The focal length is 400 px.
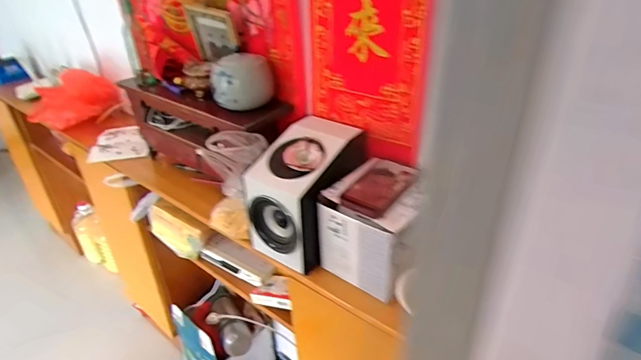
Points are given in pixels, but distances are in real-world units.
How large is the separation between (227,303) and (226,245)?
60.5 centimetres

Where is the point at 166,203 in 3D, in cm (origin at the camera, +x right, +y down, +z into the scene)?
(-44.0, 6.8, 115.0)

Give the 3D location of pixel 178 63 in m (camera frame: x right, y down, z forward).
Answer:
(-0.354, -0.291, 1.007)

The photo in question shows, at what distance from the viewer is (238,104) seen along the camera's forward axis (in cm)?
82.9

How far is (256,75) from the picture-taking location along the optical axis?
881 mm

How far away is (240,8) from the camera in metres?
0.883

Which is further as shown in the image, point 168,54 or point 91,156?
point 91,156

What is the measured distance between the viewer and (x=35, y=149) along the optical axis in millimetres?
1996

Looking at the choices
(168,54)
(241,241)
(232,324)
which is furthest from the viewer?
(232,324)

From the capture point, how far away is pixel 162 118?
115.3 cm

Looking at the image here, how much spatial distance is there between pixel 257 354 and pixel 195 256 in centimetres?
61.4

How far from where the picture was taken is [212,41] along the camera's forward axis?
97.3 centimetres

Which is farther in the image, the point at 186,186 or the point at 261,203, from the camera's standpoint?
the point at 186,186

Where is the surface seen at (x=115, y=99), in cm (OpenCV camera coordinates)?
(-85.0, -33.6, 167.7)

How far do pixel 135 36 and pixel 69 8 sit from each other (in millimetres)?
665

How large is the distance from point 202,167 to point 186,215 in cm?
23.4

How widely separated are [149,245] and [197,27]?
74.8 cm

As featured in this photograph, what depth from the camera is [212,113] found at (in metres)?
0.945

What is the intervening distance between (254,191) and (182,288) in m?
0.894

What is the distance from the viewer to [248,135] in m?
0.761

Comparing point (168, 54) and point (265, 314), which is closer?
point (168, 54)

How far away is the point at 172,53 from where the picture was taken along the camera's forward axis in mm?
1063

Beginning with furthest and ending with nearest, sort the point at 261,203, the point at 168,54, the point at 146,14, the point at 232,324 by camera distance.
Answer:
1. the point at 232,324
2. the point at 146,14
3. the point at 168,54
4. the point at 261,203
